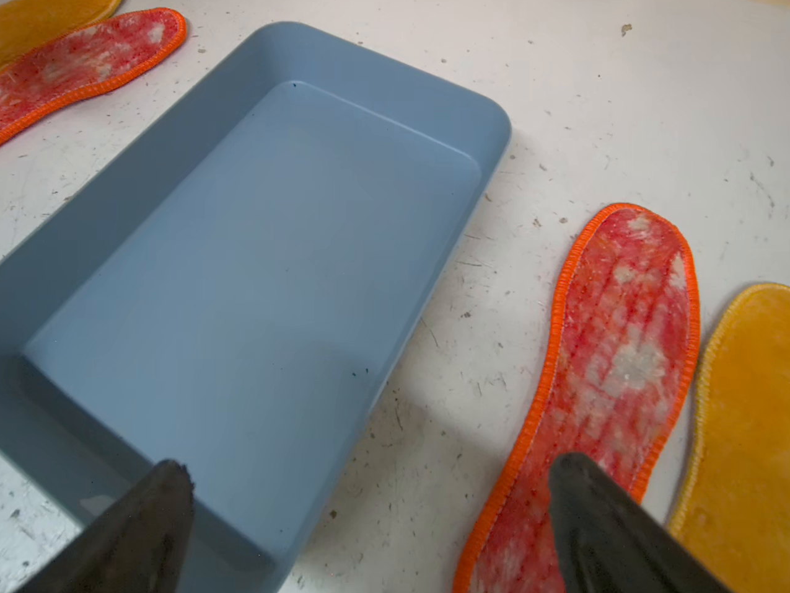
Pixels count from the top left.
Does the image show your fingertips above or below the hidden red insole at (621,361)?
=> Below.
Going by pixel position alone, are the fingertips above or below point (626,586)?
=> Above.
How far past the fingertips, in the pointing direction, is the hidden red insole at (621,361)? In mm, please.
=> 108 mm.
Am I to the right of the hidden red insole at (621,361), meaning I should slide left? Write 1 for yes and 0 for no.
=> 0
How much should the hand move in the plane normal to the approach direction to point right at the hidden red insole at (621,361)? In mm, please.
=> Right by 132 mm / down by 59 mm.
